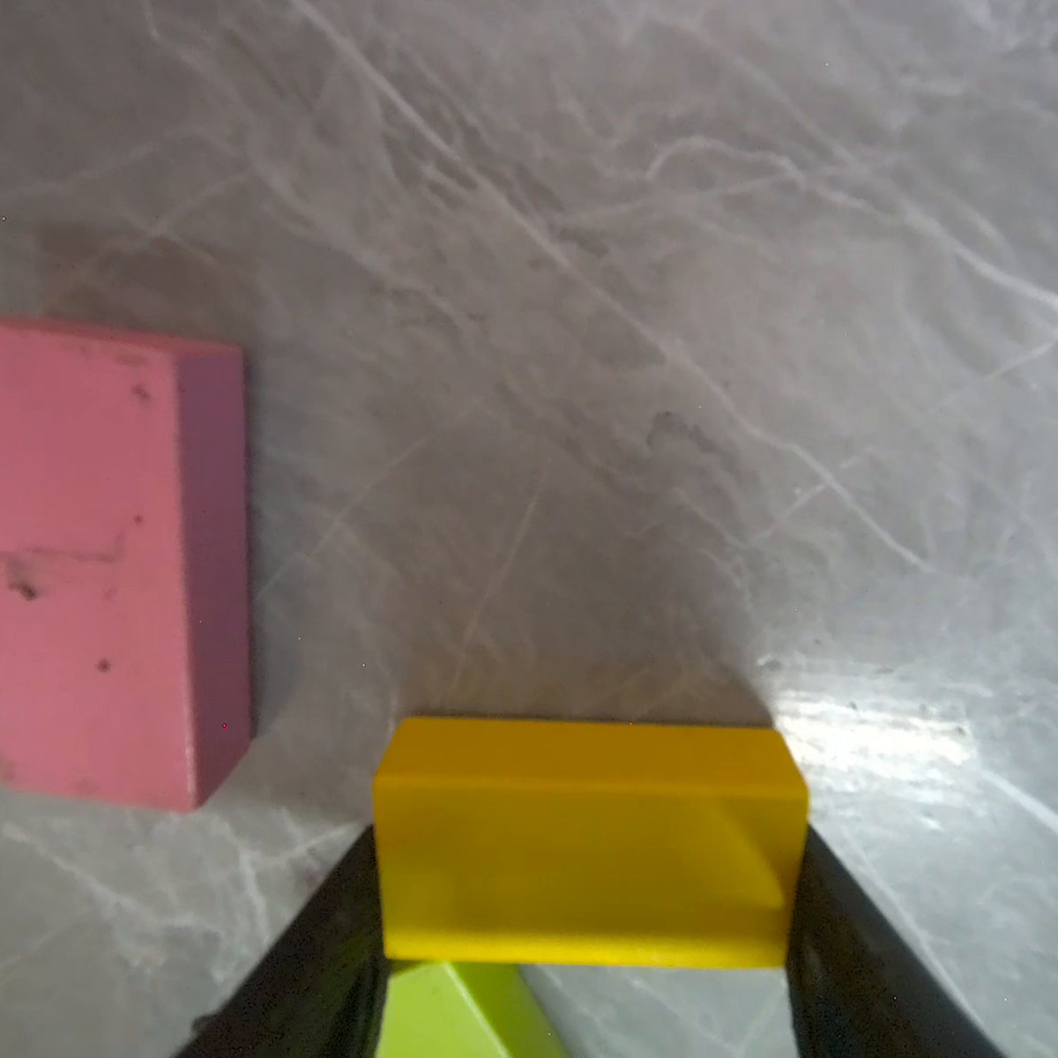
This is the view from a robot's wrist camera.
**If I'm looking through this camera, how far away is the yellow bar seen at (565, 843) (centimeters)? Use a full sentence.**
The estimated depth of the yellow bar seen at (565, 843) from the camera is 8.2cm.

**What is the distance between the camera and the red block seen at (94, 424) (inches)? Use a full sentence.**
The distance between the lens and the red block seen at (94, 424) is 2.8in.

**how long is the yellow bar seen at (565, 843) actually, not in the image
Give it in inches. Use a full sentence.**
The physical length of the yellow bar seen at (565, 843) comes to roughly 2.4in.

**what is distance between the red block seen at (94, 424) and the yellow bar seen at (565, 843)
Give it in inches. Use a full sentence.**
The yellow bar seen at (565, 843) lies at a distance from the red block seen at (94, 424) of about 3.0in.

